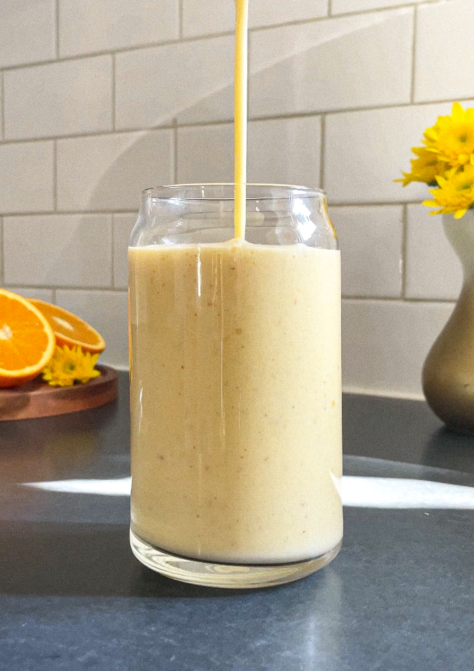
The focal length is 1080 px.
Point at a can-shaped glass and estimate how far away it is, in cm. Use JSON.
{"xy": [236, 385], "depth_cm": 34.7}
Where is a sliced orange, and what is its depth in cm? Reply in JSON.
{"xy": [70, 328], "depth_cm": 64.6}
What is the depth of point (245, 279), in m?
0.34
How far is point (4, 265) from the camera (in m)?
0.79
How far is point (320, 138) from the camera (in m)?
0.63
